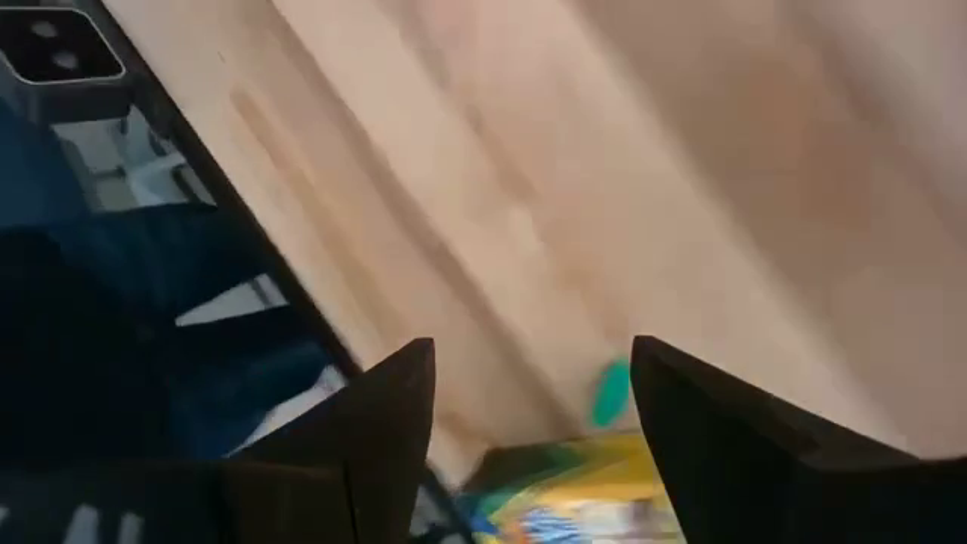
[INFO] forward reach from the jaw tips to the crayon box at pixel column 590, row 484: 4 cm.
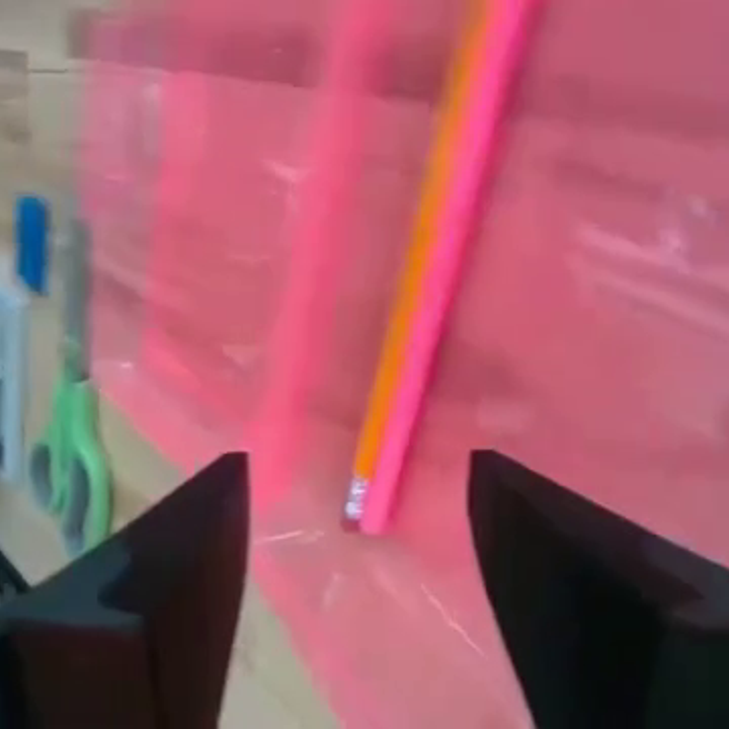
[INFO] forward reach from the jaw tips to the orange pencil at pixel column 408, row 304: 7 cm.
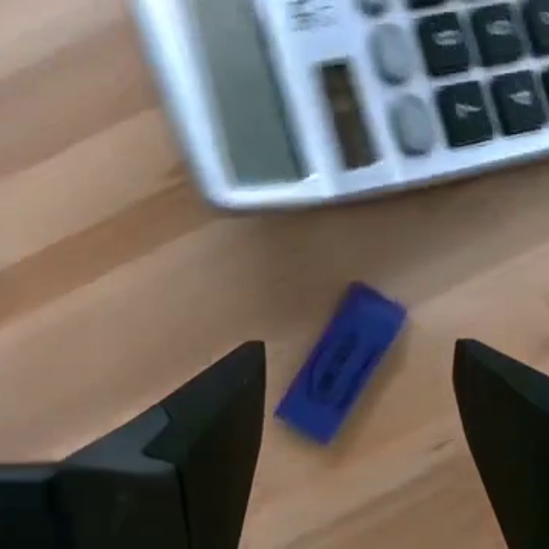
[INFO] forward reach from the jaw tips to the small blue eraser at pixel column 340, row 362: 4 cm.
